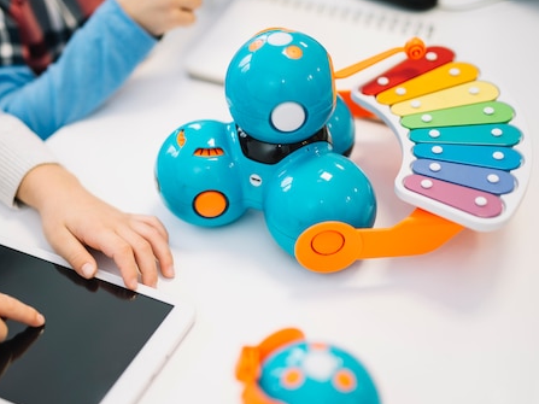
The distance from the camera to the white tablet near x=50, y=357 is 29.7 inches.
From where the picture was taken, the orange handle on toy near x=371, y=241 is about 31.4 inches away.
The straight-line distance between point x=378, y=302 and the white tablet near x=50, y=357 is 9.8 inches.
